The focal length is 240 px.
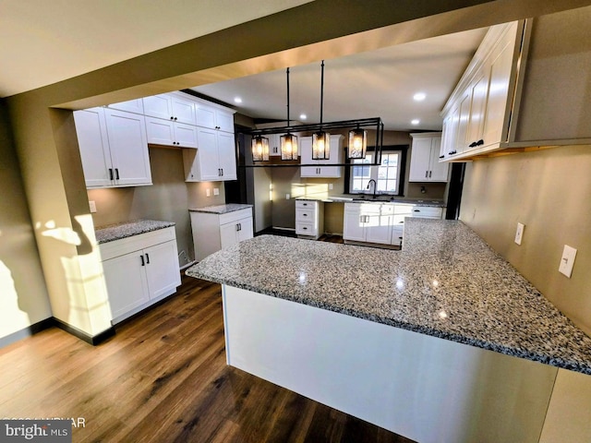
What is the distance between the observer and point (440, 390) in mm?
1232

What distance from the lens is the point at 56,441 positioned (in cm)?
143

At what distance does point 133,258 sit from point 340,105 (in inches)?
125

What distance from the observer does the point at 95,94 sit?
159 cm

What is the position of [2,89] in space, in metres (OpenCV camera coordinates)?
(-2.31, -1.04, 1.88)

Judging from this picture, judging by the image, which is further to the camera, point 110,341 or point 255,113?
point 255,113

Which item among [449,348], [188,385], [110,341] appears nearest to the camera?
[449,348]

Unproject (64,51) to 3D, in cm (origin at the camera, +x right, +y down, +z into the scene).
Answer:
(-129, -95, 134)

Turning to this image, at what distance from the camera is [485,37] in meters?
1.44

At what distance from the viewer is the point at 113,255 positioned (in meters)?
2.27

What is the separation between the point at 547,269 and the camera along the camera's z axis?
3.72ft

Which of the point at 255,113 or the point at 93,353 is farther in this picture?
the point at 255,113

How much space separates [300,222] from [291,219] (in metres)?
0.67

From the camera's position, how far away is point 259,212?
5.64m

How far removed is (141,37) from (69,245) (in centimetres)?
181

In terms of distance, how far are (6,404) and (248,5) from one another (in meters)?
2.83

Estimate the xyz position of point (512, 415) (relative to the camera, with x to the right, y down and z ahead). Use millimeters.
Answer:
(998, 896, 1104)

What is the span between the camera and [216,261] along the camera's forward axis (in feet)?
5.22

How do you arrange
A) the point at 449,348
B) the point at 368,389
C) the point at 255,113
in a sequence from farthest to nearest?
the point at 255,113, the point at 368,389, the point at 449,348

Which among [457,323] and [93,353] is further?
[93,353]

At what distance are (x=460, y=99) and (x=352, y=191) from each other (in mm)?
3183

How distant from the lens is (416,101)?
9.47 ft

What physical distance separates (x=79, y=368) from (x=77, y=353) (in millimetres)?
227
